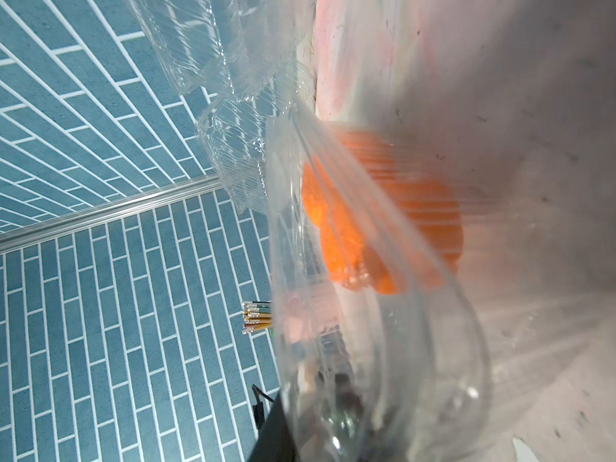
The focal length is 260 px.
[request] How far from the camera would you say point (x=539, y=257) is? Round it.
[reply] 0.09 metres
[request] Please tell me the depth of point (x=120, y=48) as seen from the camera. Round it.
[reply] 0.37 metres
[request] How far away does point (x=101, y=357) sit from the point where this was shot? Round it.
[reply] 0.60 metres
